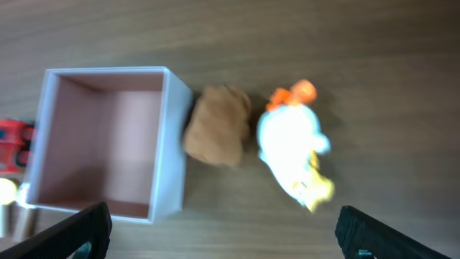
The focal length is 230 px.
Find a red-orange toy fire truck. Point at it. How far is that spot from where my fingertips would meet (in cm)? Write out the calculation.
Where the fingertips would meet: pixel (227, 214), depth: about 9.5 cm
Red-orange toy fire truck: pixel (16, 129), depth: about 39.8 cm
Forward = object depth - fingertip depth = 39.8 - 9.5 = 30.3 cm
Right of the fingertips: about -36.3 cm
Down from the fingertips: about -3.3 cm
Total distance = sqrt(forward^2 + right^2 + down^2) = sqrt(30.3^2 + (-36.3)^2 + (-3.3)^2) = 47.4 cm
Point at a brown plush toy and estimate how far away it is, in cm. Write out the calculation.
Position in the image: (218, 128)
Opposite edges: (207, 163), (231, 87)
Span in pixels = sqrt((231 - 207)^2 + (163 - 87)^2) = 80 px
Physical span: about 10.1 cm
Depth = focal length * physical span / span in pixels = 230 * 10.1 / 80 = 29.0 cm
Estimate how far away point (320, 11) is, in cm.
36.8
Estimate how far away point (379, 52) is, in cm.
34.0
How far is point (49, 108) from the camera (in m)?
0.332
